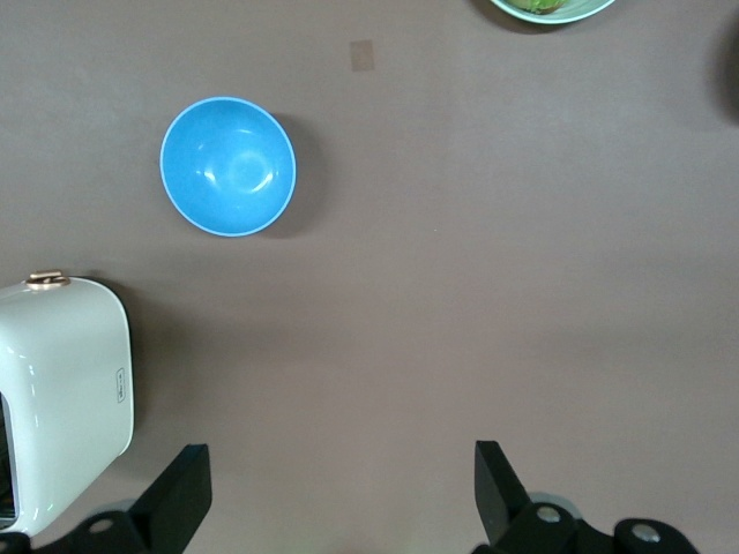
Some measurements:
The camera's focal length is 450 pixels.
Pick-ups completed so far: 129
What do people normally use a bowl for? A bowl is normally used for holding or serving food, such as soup or cereal.
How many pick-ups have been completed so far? 129 pick-ups
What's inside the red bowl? There's no red bowl here, but there is a blue one, and it's empty.
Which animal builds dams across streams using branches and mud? The beaver
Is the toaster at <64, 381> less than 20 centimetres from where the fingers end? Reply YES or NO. NO
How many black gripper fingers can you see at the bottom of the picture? Two gripper fingers
